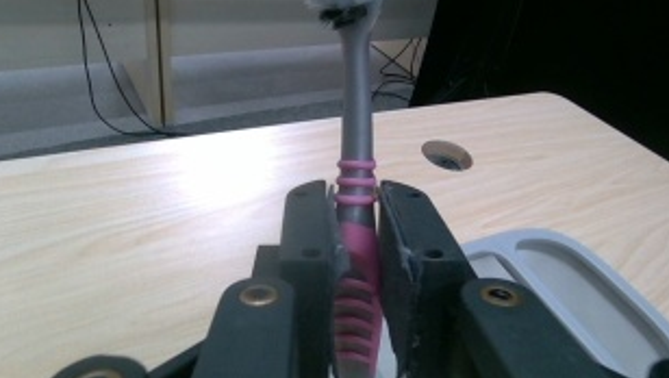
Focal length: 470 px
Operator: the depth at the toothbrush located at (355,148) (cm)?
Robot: 9.7 centimetres.
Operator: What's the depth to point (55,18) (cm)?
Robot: 115.7 centimetres.
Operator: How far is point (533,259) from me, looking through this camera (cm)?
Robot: 19.7 centimetres.
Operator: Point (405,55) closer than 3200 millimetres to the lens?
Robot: Yes.
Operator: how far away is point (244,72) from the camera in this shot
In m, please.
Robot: 1.699 metres.
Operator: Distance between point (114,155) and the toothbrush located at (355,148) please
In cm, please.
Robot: 32.8 centimetres.
